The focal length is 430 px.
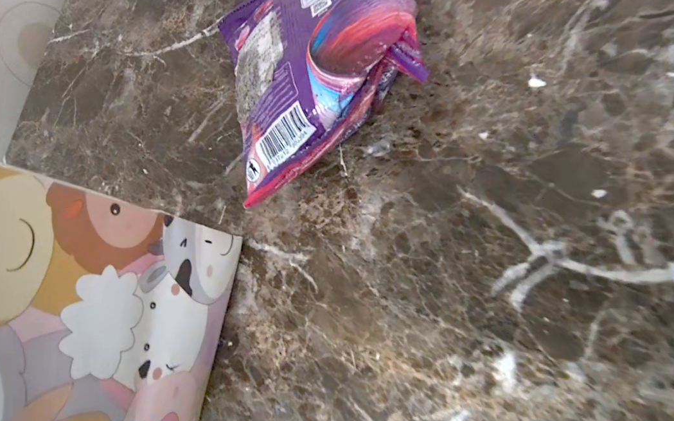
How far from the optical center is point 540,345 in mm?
174

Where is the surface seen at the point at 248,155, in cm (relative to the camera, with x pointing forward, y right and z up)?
(23.8, -5.0, 2.8)

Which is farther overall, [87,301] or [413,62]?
[413,62]

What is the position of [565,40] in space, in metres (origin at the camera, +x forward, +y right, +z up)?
(0.203, 0.104, 0.073)

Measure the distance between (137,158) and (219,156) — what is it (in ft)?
0.32

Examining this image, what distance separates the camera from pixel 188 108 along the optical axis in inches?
13.32

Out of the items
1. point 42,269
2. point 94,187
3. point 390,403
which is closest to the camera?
point 42,269

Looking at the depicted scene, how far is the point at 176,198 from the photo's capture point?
1.040 feet

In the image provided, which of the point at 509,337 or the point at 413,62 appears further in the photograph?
the point at 413,62

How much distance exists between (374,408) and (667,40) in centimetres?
19.3

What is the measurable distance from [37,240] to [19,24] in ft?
1.75

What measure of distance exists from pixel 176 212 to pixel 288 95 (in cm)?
14.2

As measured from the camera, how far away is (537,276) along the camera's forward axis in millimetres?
182

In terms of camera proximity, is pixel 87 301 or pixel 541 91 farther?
pixel 541 91

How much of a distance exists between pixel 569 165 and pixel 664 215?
38 mm

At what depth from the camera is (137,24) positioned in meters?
0.42

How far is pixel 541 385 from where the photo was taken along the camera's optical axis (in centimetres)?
17.0

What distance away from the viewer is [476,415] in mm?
179

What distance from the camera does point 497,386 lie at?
17.8 cm

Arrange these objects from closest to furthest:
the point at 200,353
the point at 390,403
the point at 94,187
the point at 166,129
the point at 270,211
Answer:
the point at 390,403 → the point at 200,353 → the point at 270,211 → the point at 166,129 → the point at 94,187

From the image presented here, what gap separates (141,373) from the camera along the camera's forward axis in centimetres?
20.3

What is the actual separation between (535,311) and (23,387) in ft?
0.66

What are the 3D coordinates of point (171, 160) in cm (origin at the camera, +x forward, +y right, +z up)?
(33.2, -12.9, 3.6)
